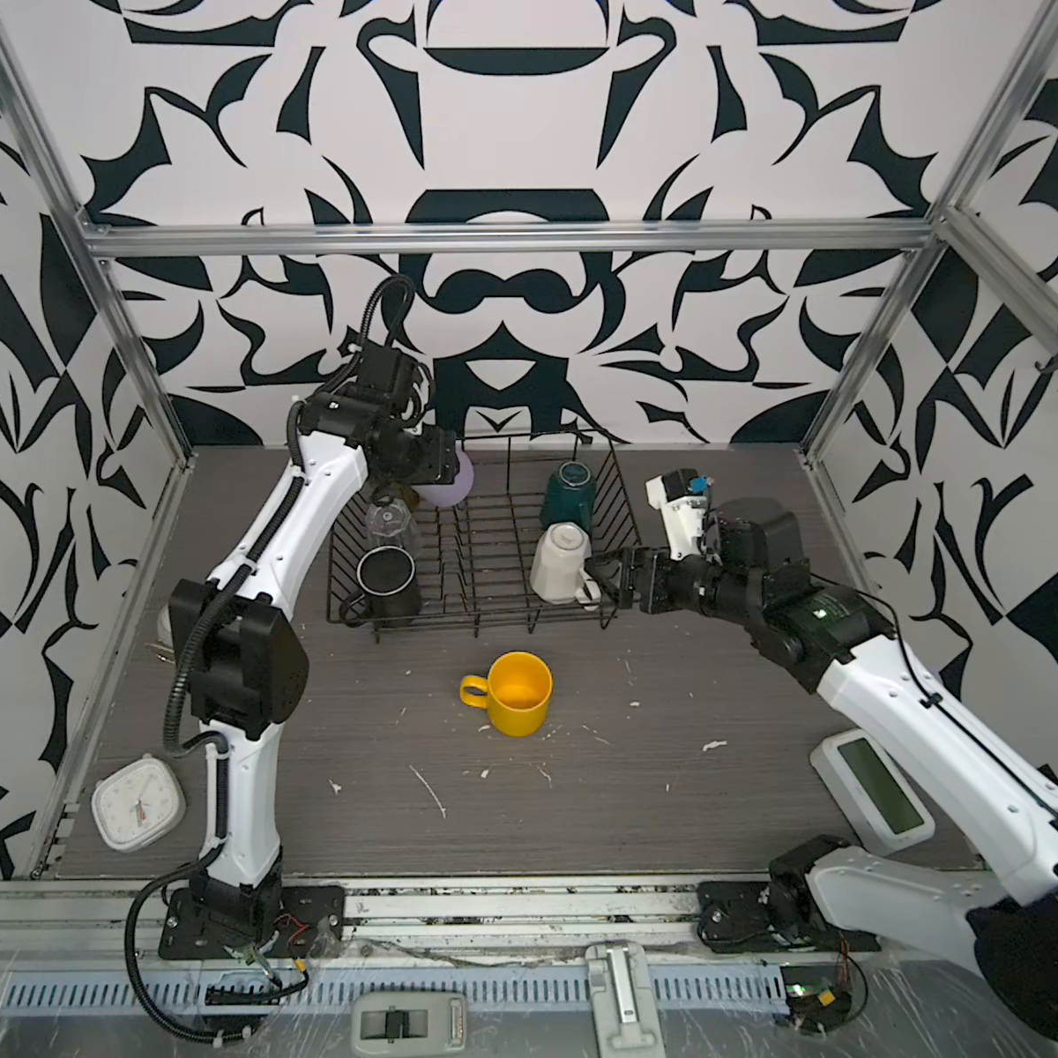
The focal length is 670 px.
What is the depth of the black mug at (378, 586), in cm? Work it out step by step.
Endpoints: (375, 546), (382, 625)
Real span ~ 11.9 cm
Span in the image = sqrt((382 - 375)**2 + (625 - 546)**2) = 79 px
Depth = focal length * real span / span in the image = 670 * 11.9 / 79 = 100.9 cm
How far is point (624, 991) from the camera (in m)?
0.69
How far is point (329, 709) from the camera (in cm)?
92.3
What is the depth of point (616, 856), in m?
0.81
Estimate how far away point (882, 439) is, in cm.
108.2
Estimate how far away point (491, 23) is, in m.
0.77
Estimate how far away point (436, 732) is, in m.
0.91
